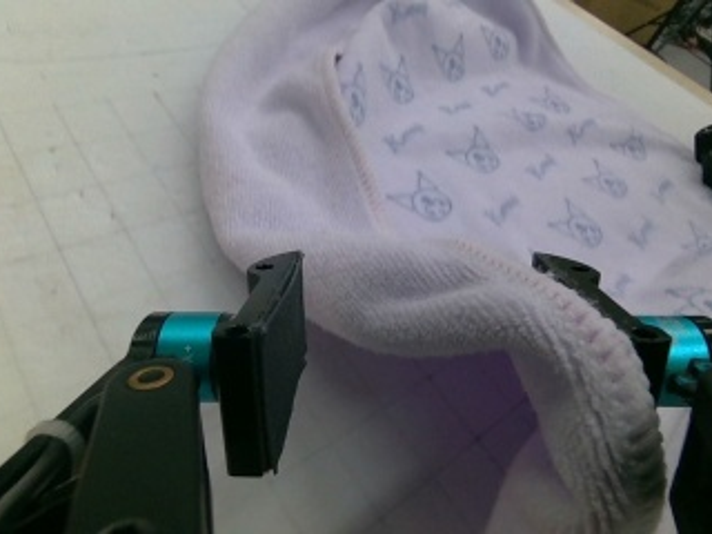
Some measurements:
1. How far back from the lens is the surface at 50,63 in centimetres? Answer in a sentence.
It's about 21.0 centimeters away.
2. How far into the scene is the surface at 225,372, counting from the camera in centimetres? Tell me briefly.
Somewhere near 7.2 centimeters.
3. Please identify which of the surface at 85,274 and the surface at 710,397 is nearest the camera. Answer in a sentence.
That would be the surface at 710,397.
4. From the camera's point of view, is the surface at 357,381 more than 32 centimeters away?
nope
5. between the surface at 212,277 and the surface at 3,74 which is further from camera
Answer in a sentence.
That would be the surface at 3,74.
